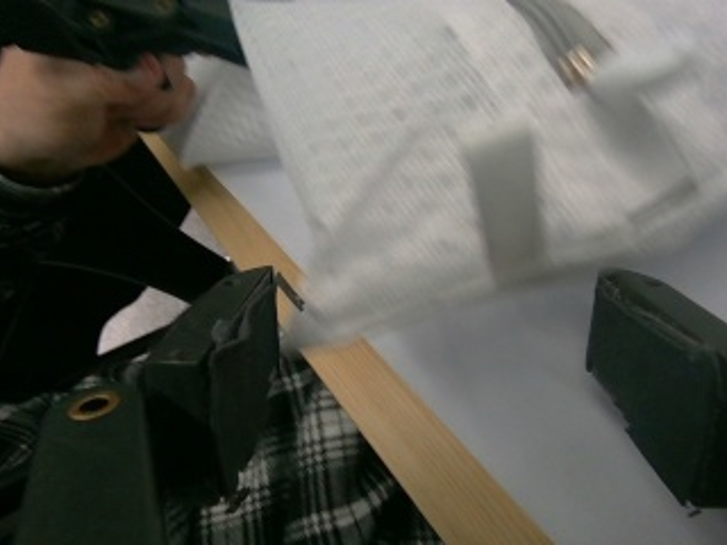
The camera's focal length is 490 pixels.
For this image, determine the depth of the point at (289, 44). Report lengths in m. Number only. 0.156
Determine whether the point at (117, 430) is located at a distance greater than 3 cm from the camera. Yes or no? Yes.
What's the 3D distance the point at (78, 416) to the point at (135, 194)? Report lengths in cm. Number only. 50.6
